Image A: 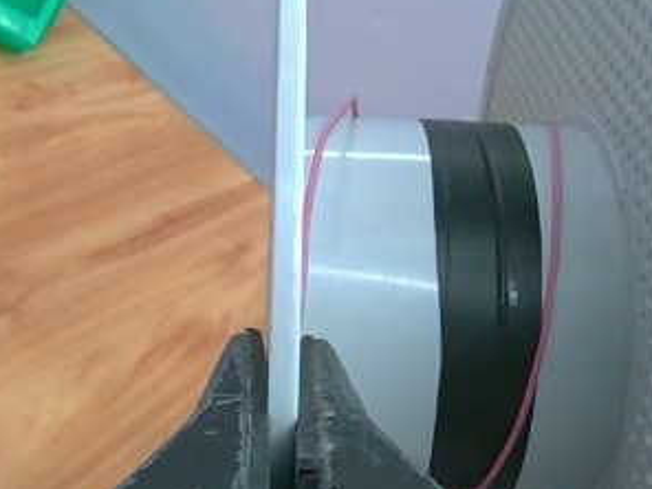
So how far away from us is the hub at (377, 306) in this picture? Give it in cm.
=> 16.1 centimetres, roughly.
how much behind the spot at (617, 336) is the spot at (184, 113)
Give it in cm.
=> Just about 80.2 centimetres.
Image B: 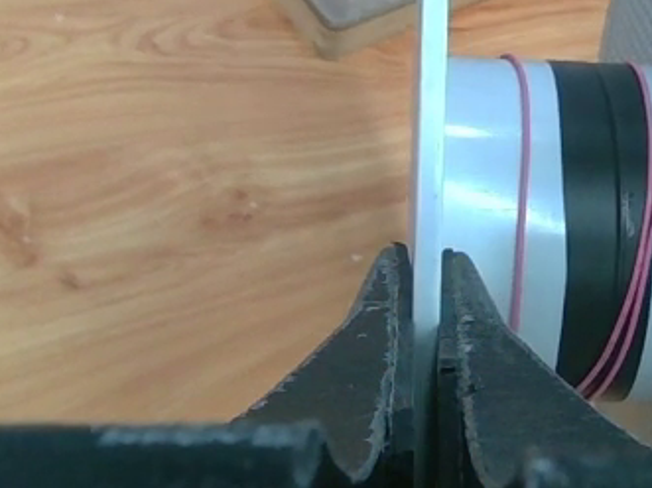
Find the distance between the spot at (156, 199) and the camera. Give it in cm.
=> I'd say 37.6 centimetres.
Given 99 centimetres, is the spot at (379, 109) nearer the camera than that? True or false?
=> true
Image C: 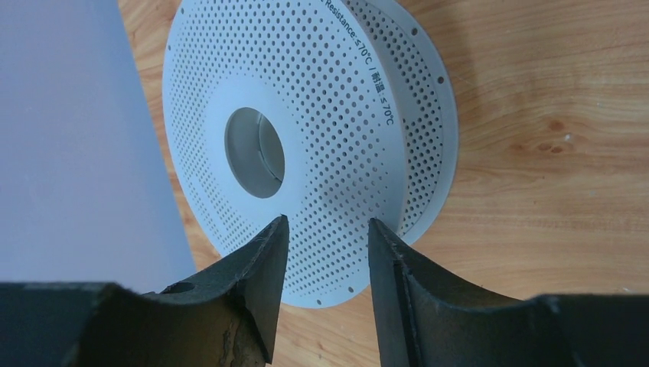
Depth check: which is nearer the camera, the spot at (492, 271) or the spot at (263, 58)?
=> The spot at (263, 58) is in front.
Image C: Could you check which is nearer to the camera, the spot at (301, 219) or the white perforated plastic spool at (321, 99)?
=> The white perforated plastic spool at (321, 99) is closer.
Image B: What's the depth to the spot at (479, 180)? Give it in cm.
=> Looks like 17.0 centimetres.
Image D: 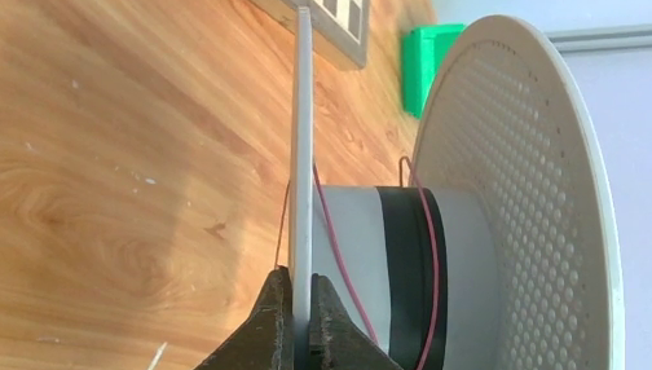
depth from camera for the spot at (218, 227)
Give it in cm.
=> 37.5 centimetres, roughly.
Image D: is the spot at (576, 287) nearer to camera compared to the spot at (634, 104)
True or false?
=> true
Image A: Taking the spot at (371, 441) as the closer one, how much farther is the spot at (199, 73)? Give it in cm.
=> That's about 94.2 centimetres.
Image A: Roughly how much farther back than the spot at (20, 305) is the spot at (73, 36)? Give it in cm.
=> I'd say 29.4 centimetres.
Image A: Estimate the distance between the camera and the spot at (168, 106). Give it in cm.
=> Around 95.5 centimetres.
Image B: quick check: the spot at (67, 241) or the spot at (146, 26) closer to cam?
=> The spot at (67, 241), I think.
